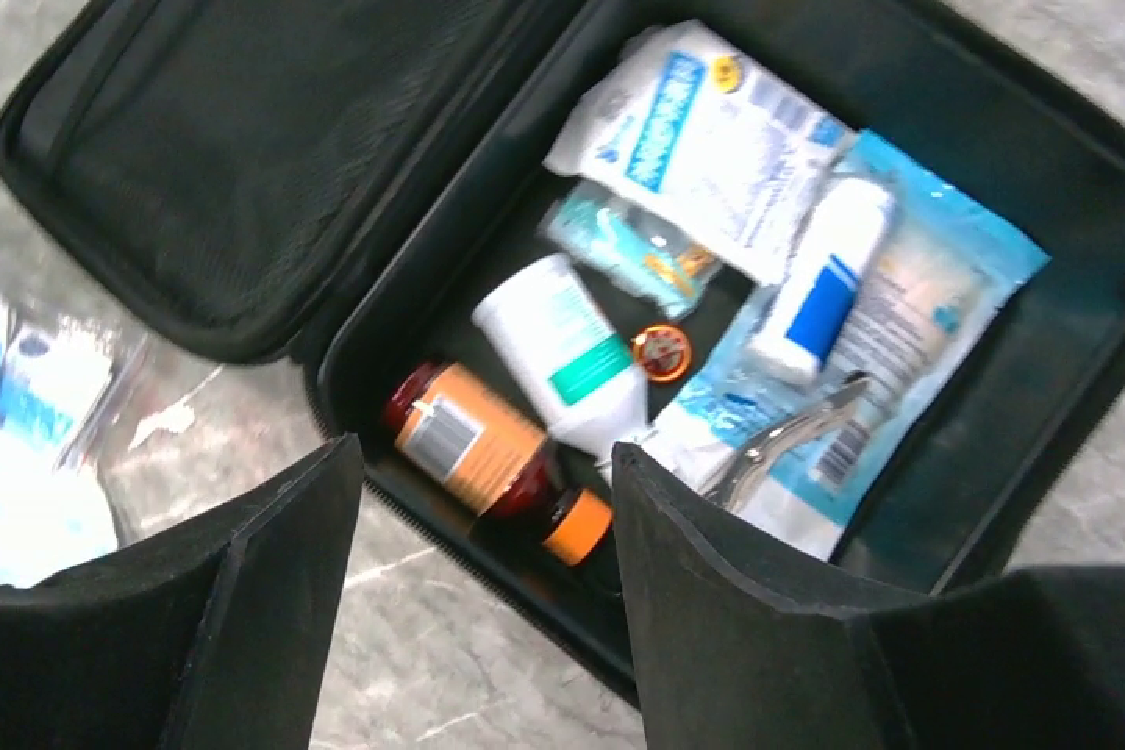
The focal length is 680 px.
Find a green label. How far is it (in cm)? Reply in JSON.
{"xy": [603, 360], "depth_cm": 26.3}
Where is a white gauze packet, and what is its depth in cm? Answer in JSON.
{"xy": [703, 141], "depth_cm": 28.5}
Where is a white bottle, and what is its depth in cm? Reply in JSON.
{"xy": [561, 350], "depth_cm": 26.4}
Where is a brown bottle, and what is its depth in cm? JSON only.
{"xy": [464, 436], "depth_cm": 26.3}
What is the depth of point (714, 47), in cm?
29.6
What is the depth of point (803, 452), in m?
0.28
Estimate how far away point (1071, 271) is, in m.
0.28
